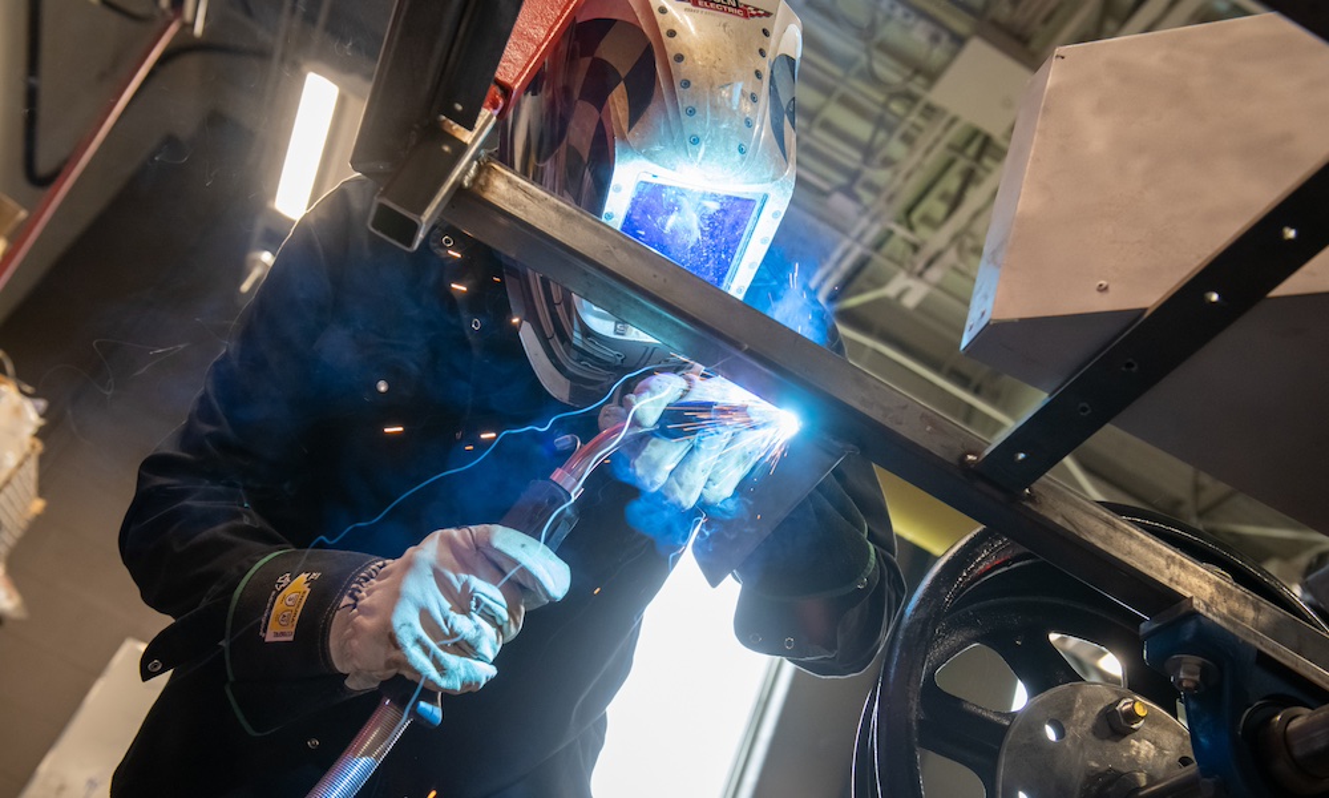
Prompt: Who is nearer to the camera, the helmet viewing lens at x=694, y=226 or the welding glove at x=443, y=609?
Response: welding glove

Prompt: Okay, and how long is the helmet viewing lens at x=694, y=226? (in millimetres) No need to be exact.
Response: 106

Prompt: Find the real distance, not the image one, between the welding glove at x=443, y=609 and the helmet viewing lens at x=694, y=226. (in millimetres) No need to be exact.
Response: 418

